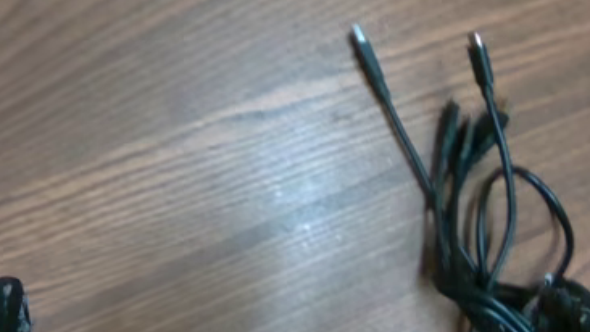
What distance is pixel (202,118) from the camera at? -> 317mm
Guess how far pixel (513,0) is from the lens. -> 349mm
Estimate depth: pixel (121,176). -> 307mm
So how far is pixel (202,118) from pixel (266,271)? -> 98mm
